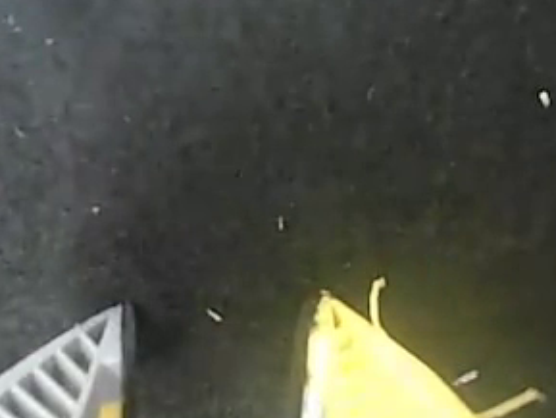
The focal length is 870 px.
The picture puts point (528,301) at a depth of 5.5 inches.
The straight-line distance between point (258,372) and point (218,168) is 1.4 inches.
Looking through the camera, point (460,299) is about 5.4 inches away.
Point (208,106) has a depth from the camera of 5.1 inches.
